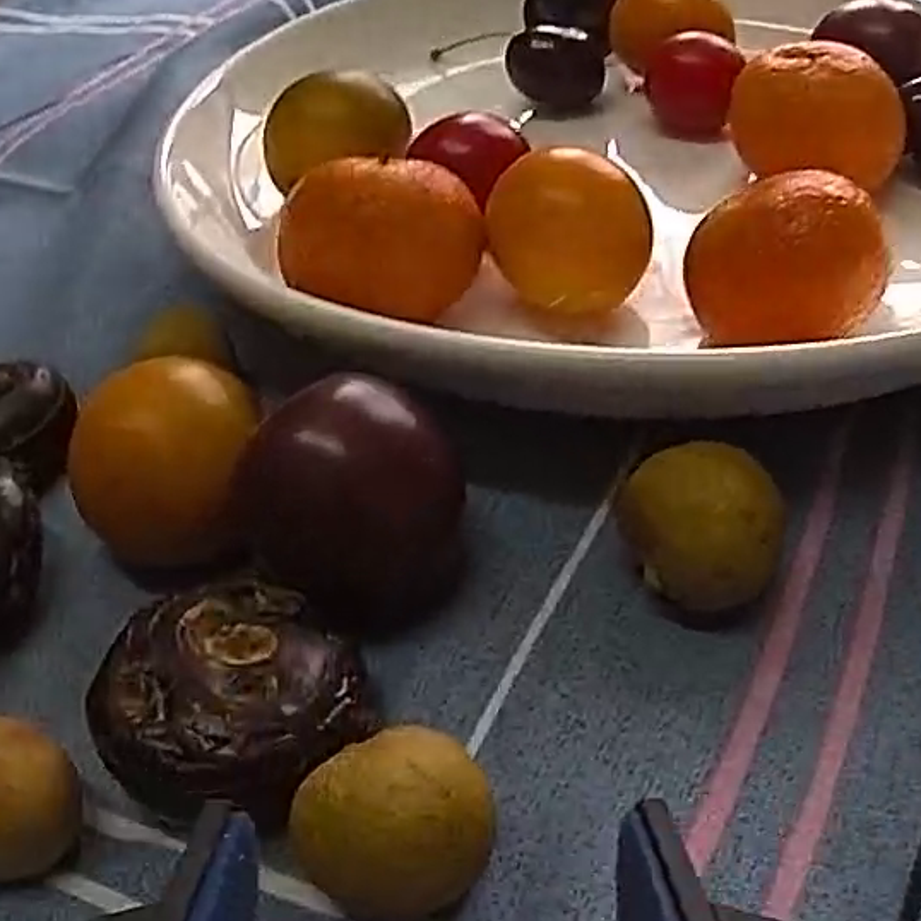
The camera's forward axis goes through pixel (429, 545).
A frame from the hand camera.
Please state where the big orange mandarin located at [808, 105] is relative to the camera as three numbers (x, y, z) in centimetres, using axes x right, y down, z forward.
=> (8.9, -11.2, 22.9)
